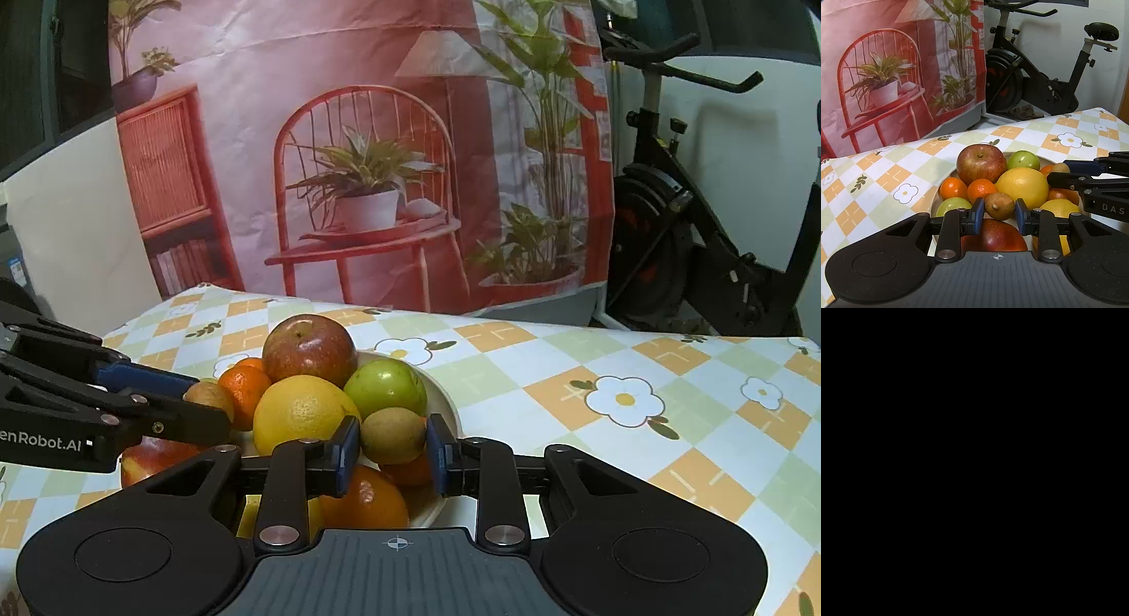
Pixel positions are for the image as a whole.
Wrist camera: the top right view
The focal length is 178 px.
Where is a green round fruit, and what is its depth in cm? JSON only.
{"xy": [1023, 160], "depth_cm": 23.6}
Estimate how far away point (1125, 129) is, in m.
0.390
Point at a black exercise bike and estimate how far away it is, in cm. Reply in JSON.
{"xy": [1040, 78], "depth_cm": 102.8}
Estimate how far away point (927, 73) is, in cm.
75.8
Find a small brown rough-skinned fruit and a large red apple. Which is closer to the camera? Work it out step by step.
Small brown rough-skinned fruit: pixel (999, 209), depth ~ 14.5 cm
Large red apple: pixel (981, 165), depth ~ 21.3 cm
Depths: 14.5 < 21.3
Closer to the camera: small brown rough-skinned fruit
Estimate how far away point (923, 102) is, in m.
0.812
